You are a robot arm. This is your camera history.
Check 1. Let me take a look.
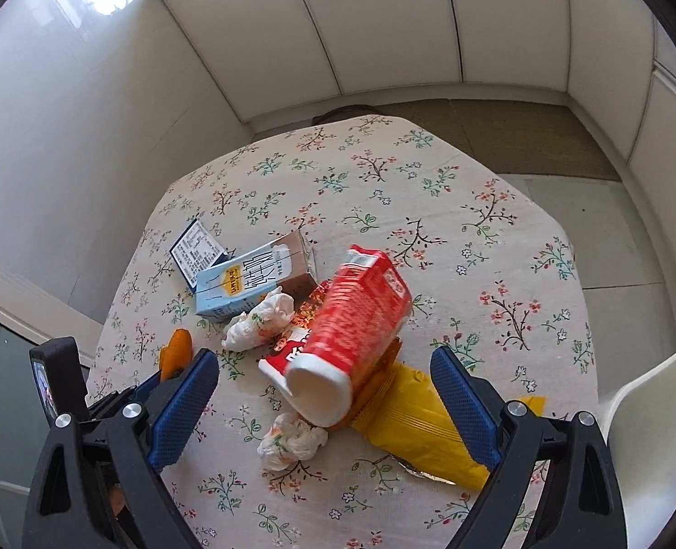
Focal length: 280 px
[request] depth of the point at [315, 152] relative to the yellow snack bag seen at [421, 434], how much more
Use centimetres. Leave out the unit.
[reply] 19.0
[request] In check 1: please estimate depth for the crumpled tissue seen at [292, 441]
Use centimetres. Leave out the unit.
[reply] 16.7
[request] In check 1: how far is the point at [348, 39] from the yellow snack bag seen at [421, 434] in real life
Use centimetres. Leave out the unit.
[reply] 90.3
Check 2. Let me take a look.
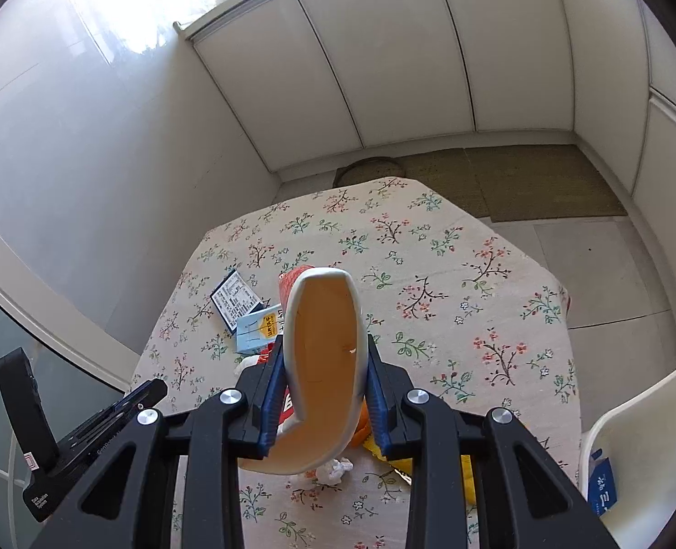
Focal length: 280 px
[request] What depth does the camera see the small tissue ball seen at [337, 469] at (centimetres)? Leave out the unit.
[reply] 19.4
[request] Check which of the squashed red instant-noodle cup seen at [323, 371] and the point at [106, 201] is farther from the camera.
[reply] point at [106, 201]
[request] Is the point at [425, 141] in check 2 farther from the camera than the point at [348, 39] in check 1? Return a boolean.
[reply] true
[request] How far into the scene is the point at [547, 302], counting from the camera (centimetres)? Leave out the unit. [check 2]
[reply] 23.0
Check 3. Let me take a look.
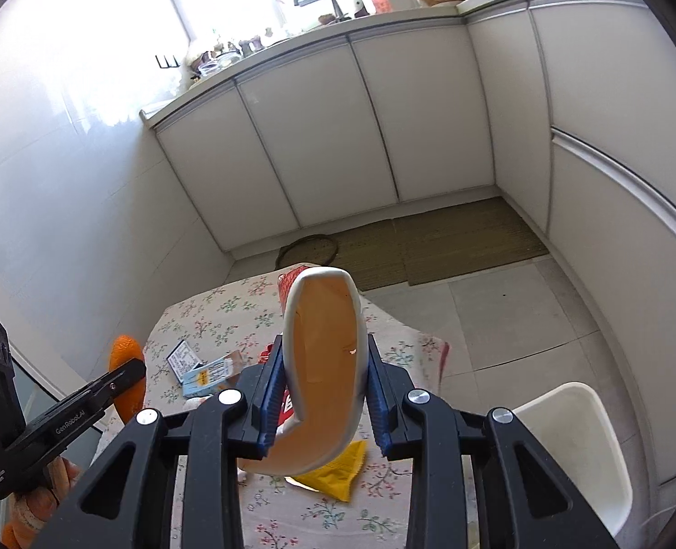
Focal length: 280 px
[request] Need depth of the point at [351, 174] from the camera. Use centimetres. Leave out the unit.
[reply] 96.0
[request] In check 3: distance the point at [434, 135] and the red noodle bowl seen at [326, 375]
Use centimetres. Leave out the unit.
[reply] 96.7
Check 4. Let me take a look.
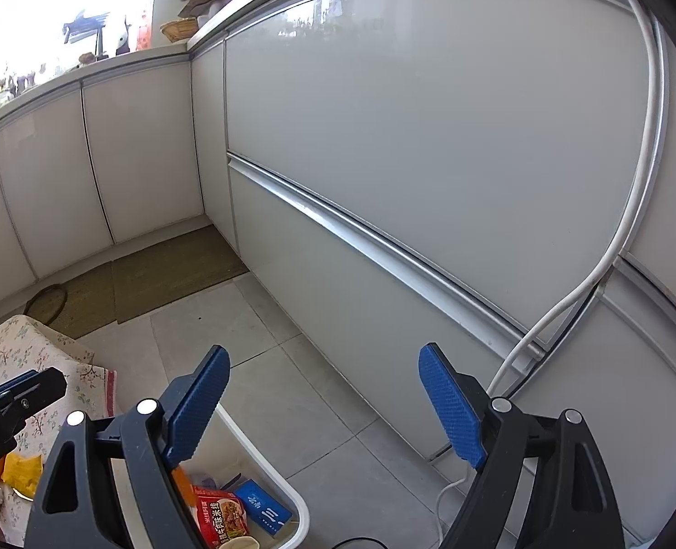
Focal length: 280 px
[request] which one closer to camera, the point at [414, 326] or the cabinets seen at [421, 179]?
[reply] cabinets seen at [421, 179]
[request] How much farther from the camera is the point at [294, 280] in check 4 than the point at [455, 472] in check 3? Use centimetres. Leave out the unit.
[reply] 49.6
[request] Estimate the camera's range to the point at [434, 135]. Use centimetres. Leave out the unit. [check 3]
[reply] 84.5
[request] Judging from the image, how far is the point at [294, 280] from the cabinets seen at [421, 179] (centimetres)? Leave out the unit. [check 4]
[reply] 35.7
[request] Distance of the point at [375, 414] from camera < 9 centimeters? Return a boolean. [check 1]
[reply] false
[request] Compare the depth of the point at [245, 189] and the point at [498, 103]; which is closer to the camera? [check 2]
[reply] point at [498, 103]
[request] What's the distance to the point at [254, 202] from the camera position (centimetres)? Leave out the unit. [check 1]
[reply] 32.5
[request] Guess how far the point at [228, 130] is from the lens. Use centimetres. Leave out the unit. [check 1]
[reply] 84.4
